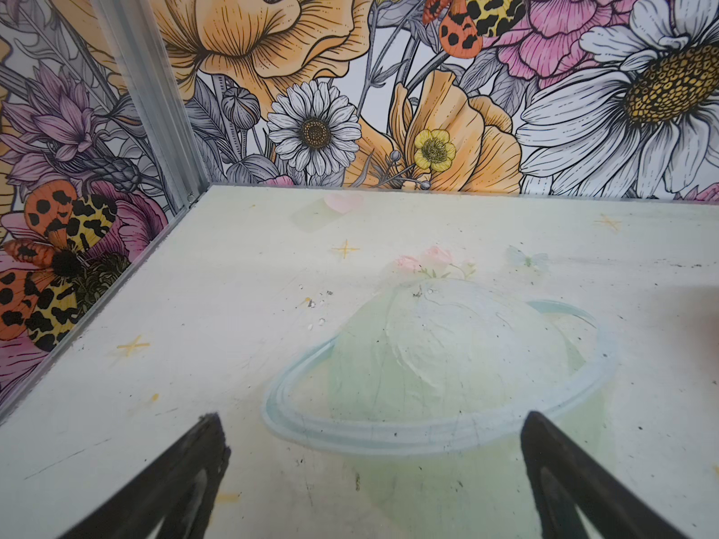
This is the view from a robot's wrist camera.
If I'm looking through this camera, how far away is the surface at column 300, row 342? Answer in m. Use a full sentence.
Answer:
Relative to the camera, the surface at column 300, row 342 sits at a depth of 0.252 meters.
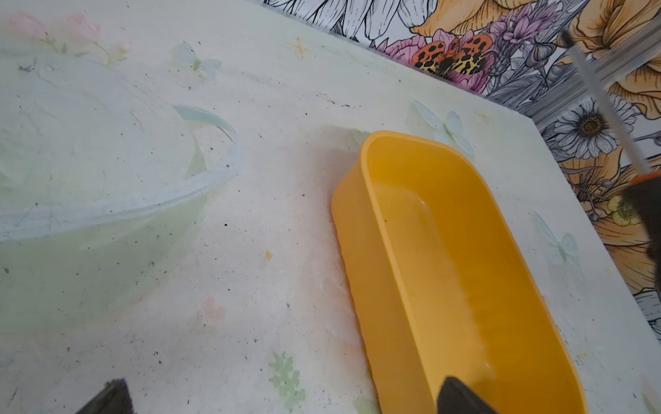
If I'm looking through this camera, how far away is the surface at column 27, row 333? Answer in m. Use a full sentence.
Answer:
Relative to the camera, the surface at column 27, row 333 sits at a depth of 0.142 meters.
